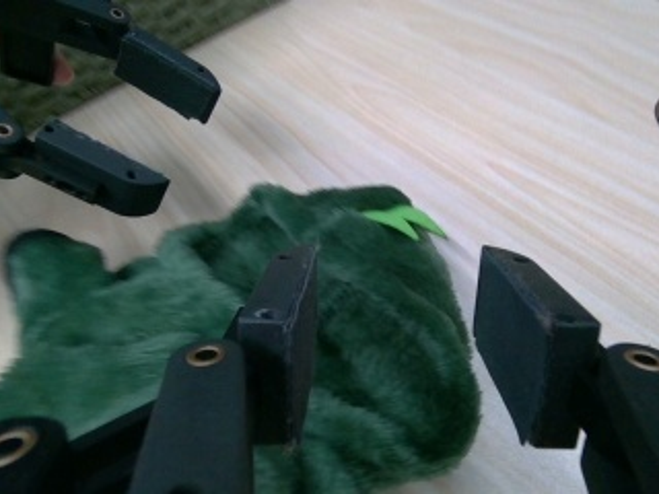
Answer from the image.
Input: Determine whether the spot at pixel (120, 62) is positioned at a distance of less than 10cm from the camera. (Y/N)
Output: N
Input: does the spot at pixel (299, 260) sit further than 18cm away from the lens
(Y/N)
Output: N
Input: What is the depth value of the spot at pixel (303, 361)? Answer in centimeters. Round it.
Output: 8cm
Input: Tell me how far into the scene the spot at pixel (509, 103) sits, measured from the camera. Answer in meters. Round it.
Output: 0.24m
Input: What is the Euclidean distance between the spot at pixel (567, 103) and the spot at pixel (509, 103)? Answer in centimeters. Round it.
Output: 3cm
